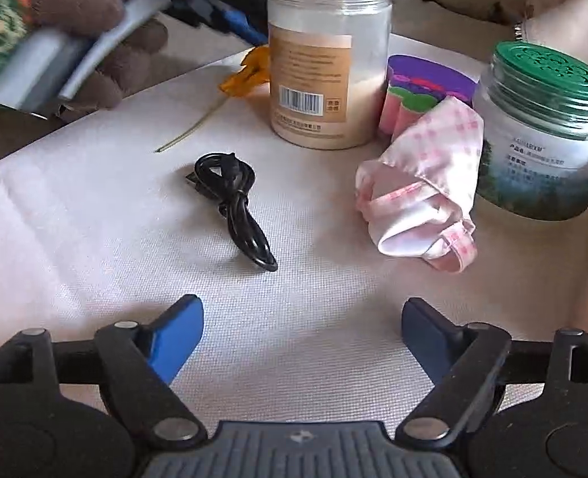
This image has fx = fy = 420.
Is it the case that pixel column 373, row 56 is closer to the camera than pixel column 252, row 325? Answer yes or no. -> no
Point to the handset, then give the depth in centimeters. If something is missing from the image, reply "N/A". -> N/A
How far is pixel column 251, row 262 to pixel column 473, row 127? -> 11.8 centimeters
Depth of the pink checked cloth from the viewer? If something is missing from the image, reply "N/A". -> 17.4 centimeters
